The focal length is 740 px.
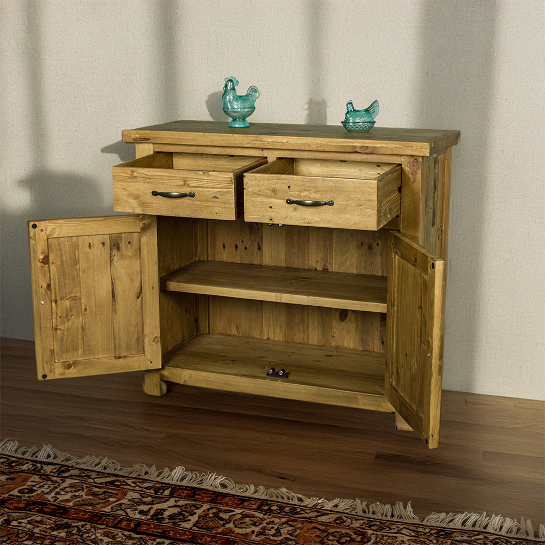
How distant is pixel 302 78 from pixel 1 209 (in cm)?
149

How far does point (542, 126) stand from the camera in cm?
249

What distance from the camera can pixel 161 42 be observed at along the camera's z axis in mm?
2885

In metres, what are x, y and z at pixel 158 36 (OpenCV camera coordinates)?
(-0.44, -0.92, 2.88)

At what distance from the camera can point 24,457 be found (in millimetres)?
2240

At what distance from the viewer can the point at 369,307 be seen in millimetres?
2367

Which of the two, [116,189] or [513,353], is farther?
[513,353]

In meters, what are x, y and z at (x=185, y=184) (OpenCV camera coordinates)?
(-0.26, -0.26, 2.19)

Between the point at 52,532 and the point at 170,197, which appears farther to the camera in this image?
the point at 170,197

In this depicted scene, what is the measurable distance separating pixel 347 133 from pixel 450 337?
87 cm

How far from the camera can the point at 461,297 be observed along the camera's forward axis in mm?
2701

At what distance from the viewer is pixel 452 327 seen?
2.74 meters

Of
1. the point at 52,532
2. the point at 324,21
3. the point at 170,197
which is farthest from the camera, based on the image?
the point at 324,21

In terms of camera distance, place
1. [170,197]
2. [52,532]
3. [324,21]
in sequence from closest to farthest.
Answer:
[52,532] → [170,197] → [324,21]

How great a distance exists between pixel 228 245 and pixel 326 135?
0.71 metres

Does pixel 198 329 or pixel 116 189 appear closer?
pixel 116 189

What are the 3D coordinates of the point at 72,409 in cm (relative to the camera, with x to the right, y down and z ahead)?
(-70, 48, 259)

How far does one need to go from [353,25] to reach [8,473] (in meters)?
1.86

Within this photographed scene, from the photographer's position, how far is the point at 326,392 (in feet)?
8.04

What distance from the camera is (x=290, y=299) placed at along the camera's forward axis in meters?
2.46

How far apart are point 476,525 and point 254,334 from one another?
4.08 feet

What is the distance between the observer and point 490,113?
2.54m

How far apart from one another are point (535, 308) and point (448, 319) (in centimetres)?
30
